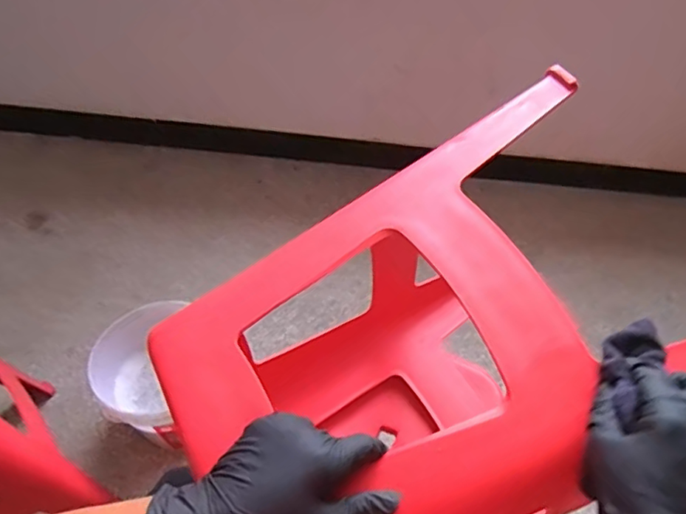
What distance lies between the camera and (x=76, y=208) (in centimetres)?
159.2

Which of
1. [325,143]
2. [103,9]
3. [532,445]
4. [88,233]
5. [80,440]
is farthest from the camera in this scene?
[325,143]

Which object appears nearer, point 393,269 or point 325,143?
point 393,269

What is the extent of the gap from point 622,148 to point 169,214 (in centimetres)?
128.2

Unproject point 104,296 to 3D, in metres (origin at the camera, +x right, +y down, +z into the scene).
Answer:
(-0.564, 0.101, 1.443)

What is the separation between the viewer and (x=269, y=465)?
13.97 inches

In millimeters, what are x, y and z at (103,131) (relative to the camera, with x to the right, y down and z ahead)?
(-663, -350, 1731)

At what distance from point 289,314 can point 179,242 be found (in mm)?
375

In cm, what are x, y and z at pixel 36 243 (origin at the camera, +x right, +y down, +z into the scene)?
(-75.9, -2.7, 154.4)

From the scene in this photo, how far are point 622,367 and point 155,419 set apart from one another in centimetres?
85.0

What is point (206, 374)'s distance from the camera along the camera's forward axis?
1.497 feet

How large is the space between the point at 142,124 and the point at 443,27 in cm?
88.5

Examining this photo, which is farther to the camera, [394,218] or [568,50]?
[568,50]

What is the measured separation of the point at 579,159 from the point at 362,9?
73.8 centimetres

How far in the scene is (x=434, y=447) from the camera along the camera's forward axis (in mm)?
384

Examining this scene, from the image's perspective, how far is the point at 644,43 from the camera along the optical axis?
1404 mm

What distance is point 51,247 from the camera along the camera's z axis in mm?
1539

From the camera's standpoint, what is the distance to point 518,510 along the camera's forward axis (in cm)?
39.1

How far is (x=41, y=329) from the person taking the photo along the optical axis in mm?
1408

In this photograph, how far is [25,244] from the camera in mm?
1545

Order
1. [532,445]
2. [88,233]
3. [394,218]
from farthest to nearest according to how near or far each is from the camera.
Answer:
[88,233], [394,218], [532,445]

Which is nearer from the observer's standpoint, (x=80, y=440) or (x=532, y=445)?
(x=532, y=445)

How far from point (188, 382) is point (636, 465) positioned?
0.33m
